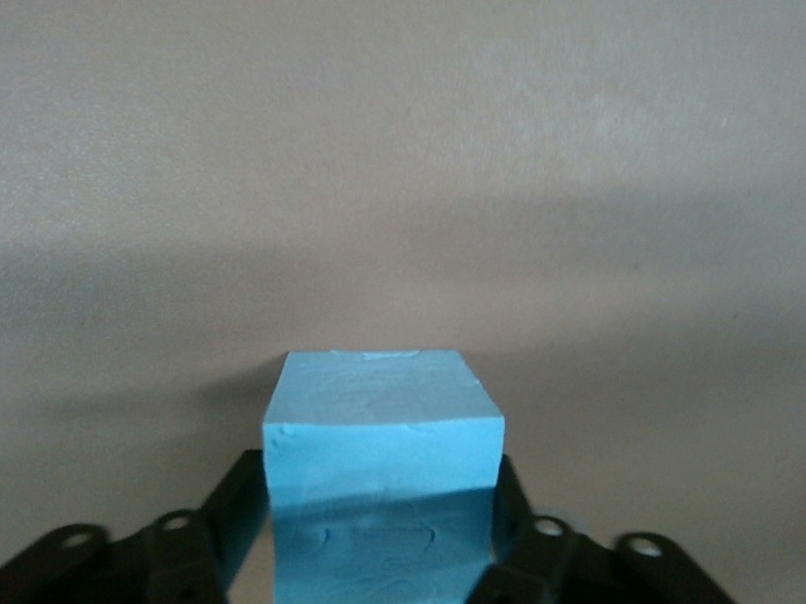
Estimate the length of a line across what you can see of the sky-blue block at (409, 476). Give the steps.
True size ≈ 5.9 cm
Edges: (268, 478), (497, 475)
Size in the image = √((497 − 268)² + (478 − 475)²) = 229 px
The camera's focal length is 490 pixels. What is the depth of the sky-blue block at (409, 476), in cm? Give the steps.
Depth = focal length × true size / size in the image = 490 × 5.9 / 229 = 12.6 cm
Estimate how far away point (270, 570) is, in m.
0.181
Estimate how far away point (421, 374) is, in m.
0.154
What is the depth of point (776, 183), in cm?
17.7
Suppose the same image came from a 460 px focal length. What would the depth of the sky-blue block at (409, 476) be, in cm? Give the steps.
Depth = focal length × true size / size in the image = 460 × 5.9 / 229 = 11.9 cm
